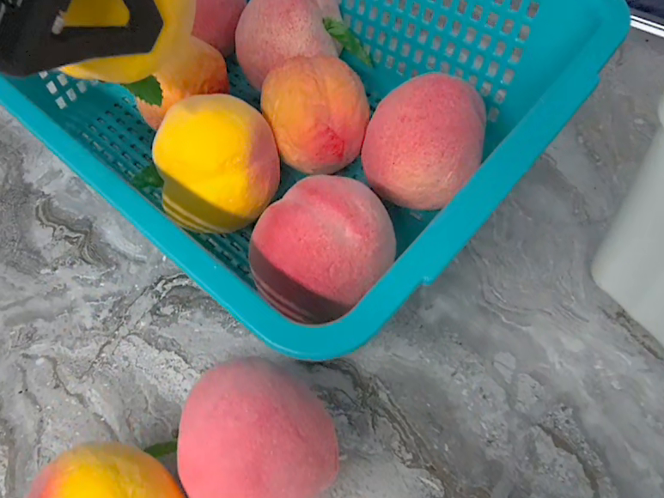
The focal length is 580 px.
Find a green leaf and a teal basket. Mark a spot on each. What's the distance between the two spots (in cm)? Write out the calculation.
Green leaf: pixel (337, 28), depth: about 40.9 cm
Teal basket: pixel (452, 3), depth: about 37.0 cm
Difference in the image plane: about 6.8 cm
Depth difference = 40.9 - 37.0 = 3.9 cm
Distance = sqrt(difference in the image plane^2 + depth difference^2) = sqrt(6.8^2 + 3.9^2) = 7.8 cm
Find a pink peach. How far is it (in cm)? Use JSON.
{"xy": [325, 243], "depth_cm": 28.8}
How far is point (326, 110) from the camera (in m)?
0.35
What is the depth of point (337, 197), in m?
0.30
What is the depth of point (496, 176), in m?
0.26
